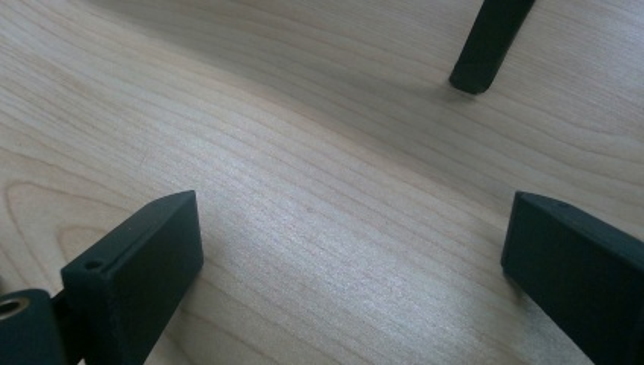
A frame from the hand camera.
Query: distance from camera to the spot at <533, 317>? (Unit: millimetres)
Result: 89
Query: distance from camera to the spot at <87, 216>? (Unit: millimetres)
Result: 100
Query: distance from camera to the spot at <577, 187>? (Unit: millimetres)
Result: 108
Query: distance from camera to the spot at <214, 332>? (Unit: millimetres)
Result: 86
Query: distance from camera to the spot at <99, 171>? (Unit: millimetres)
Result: 108
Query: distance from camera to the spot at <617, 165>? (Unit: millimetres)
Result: 112
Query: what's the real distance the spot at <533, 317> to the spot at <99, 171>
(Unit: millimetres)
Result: 138
